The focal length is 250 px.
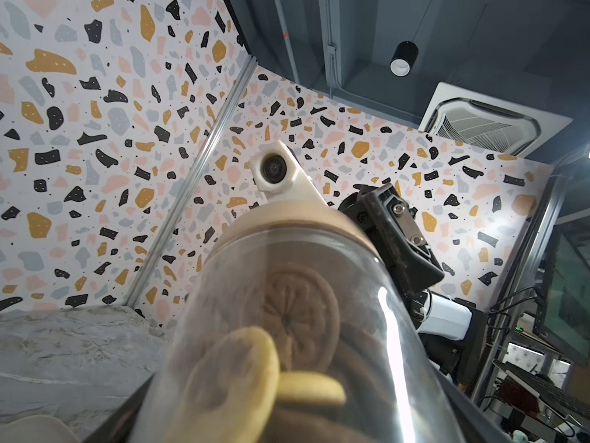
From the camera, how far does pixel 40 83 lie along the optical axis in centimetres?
48.3

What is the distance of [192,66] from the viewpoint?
0.757 m

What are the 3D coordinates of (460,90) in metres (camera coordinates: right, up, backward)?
(1.325, 0.970, -1.989)

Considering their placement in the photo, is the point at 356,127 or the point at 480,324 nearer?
the point at 480,324

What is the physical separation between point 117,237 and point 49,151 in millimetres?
272

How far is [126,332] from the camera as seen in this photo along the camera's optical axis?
0.667 metres

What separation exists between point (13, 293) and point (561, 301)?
1.187m

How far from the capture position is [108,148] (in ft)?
2.053

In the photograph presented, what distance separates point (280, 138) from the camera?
2.924ft

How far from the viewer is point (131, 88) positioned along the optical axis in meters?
0.624

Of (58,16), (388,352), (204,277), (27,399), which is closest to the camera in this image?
(388,352)

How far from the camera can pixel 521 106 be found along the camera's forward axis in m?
1.856

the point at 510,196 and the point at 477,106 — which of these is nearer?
the point at 510,196

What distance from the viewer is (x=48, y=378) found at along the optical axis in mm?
437

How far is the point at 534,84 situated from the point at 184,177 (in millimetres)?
2626

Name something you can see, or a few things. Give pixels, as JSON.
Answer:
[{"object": "cookies", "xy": [295, 311]}]

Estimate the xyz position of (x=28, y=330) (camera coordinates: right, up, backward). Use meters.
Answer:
(-0.549, -0.210, -0.512)

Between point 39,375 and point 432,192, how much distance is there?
39.31 inches
